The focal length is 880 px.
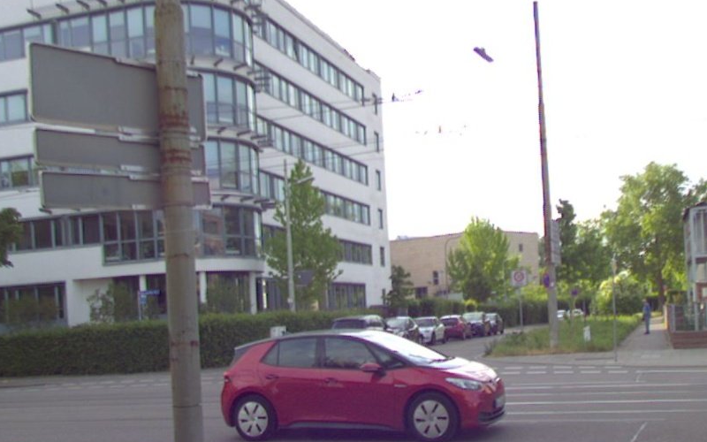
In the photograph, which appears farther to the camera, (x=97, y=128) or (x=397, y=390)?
(x=397, y=390)

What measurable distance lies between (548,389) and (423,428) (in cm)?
762

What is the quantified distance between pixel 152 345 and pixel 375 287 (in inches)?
1579

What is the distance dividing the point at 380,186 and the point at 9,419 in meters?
57.2

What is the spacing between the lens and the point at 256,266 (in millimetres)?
43490

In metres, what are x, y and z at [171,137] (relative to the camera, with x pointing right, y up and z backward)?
(-1.90, 0.83, -9.38)

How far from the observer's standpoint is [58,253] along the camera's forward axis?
4306cm

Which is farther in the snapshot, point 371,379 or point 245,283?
point 245,283

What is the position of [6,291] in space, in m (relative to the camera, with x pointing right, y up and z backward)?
(-17.25, -3.43, -43.98)

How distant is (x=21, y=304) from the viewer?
4086 cm

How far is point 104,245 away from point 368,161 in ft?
108

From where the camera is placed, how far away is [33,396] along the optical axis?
25.2 meters

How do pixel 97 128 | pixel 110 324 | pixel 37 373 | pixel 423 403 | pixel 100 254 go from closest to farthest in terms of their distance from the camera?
pixel 97 128, pixel 423 403, pixel 37 373, pixel 110 324, pixel 100 254

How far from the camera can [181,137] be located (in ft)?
31.0

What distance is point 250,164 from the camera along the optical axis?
4388 cm

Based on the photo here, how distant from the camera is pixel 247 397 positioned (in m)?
12.7

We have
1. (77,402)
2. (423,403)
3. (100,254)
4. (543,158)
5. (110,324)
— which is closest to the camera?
(423,403)

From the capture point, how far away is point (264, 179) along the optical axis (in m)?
53.0

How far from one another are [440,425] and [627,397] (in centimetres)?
560

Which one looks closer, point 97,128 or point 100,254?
point 97,128

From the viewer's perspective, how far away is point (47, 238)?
156 feet

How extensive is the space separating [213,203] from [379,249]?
6296 centimetres

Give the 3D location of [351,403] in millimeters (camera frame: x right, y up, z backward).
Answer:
(-30, -2455, -12005)
